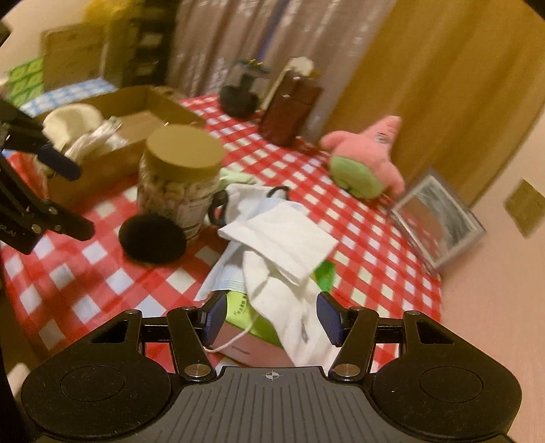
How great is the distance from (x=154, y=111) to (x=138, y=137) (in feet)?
0.396

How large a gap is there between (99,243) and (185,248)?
0.391 feet

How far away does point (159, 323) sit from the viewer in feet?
0.291

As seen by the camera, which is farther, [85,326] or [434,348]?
[85,326]

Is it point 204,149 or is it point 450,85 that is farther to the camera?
point 450,85

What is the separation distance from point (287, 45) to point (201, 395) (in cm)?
183.8

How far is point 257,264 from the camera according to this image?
206 millimetres

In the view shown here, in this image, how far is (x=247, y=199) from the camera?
0.423 m

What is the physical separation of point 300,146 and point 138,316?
0.700 metres

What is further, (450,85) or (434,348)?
(450,85)

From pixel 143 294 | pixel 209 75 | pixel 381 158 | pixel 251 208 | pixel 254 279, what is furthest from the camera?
pixel 209 75

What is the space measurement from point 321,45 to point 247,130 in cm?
113.7

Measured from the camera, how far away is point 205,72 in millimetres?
1709

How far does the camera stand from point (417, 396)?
0.046 metres

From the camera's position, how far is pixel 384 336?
0.291ft

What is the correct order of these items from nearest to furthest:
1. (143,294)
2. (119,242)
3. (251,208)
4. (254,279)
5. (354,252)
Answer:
(254,279), (143,294), (119,242), (251,208), (354,252)

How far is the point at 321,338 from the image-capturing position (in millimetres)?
206

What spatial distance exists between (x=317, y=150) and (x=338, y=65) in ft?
3.304

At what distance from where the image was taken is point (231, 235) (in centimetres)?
22.6

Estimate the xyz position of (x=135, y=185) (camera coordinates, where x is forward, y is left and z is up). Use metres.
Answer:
(0.365, 0.220, 0.081)

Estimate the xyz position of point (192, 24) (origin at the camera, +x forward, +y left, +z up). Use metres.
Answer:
(1.508, 0.669, 1.770)

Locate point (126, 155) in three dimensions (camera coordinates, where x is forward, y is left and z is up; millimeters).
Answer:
(335, 225, 125)

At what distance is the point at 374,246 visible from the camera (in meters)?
0.511
